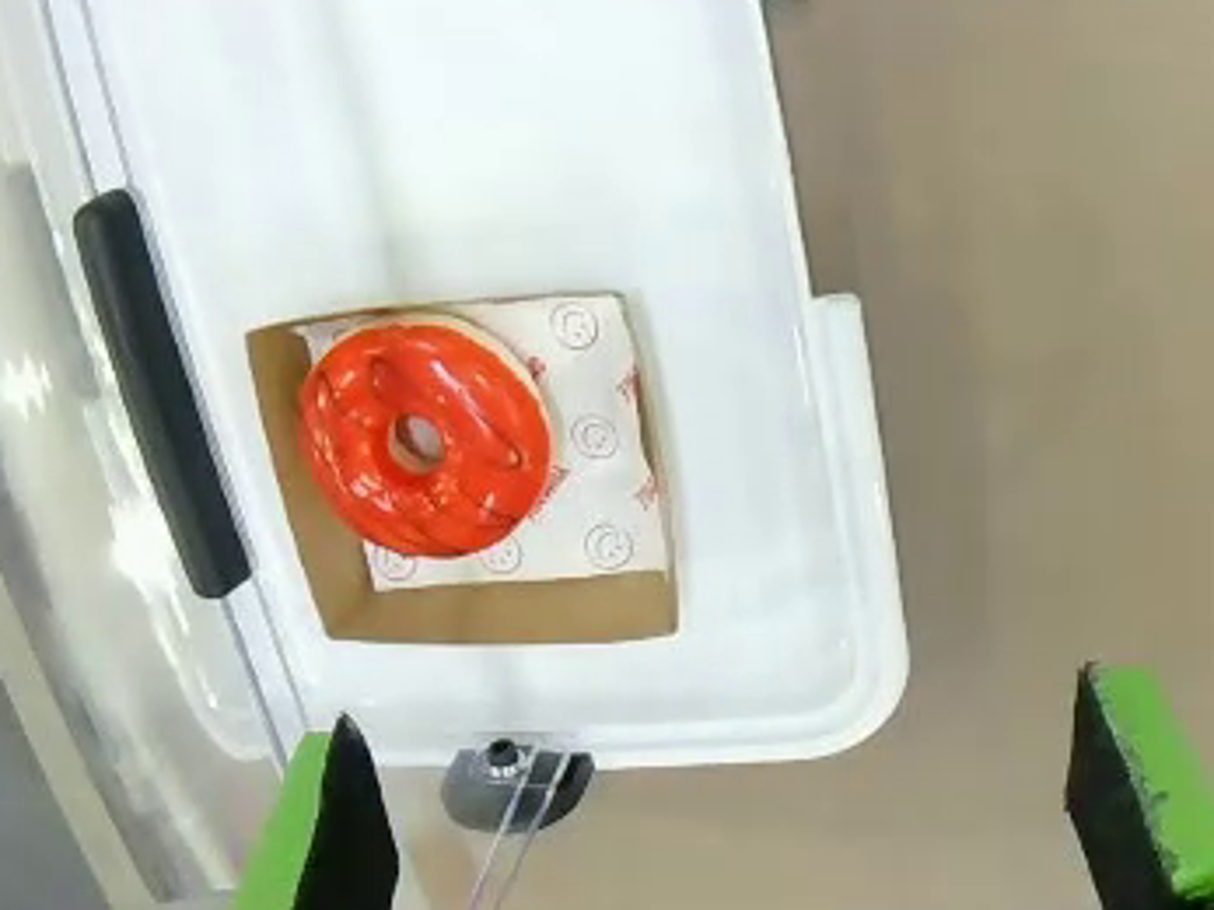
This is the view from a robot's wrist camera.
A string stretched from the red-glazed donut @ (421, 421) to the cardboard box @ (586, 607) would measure nine centimetres.
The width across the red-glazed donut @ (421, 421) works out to eight centimetres.
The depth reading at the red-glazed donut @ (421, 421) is forty-three centimetres.
